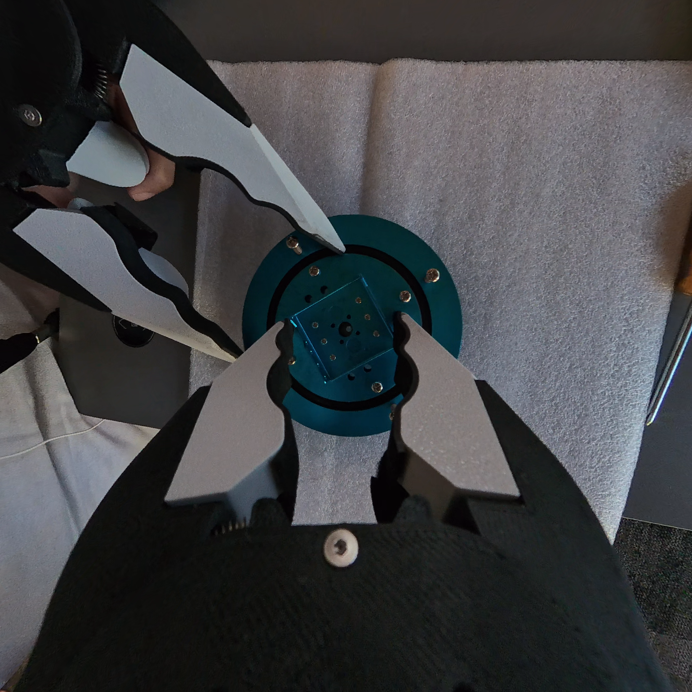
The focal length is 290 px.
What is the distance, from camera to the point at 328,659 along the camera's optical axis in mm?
39

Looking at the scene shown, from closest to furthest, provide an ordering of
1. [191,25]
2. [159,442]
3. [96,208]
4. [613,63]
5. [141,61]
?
1. [159,442]
2. [141,61]
3. [96,208]
4. [613,63]
5. [191,25]

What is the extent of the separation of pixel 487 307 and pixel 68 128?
0.669ft

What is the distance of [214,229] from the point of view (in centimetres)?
19.1

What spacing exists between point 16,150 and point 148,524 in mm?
131

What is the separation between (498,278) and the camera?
16.9 cm

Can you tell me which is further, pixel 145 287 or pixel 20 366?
pixel 20 366

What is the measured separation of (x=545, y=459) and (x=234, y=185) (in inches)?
8.36

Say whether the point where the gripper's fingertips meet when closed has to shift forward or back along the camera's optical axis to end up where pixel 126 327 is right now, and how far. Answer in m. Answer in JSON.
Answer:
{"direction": "forward", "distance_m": 0.058}

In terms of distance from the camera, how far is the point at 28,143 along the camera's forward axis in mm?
98

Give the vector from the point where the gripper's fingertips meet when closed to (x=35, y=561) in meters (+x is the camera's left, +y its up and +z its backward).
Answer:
(0.206, -0.157, -0.040)

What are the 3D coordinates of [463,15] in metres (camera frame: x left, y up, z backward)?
(-0.065, 0.184, -0.162)

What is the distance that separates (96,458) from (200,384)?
0.12m

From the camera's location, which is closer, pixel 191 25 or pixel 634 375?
pixel 634 375

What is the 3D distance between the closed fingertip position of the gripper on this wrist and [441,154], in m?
0.11

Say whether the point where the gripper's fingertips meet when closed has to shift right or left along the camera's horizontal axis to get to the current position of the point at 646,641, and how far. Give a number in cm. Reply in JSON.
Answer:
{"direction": "right", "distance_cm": 4.7}

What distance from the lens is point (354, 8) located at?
0.17m

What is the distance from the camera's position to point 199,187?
193 mm

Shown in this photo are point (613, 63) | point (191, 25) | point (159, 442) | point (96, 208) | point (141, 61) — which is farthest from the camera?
point (191, 25)

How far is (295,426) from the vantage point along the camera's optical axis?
195 millimetres

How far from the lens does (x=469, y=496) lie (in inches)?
2.44

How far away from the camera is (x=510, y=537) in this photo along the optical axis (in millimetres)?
55

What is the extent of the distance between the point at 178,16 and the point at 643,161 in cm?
28.8

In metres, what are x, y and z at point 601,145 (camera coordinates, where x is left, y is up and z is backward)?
(-0.137, 0.107, -0.156)

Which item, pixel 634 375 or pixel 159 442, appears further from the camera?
pixel 634 375

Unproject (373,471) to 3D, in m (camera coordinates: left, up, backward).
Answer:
(-0.018, -0.082, -0.191)

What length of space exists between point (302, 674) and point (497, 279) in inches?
7.12
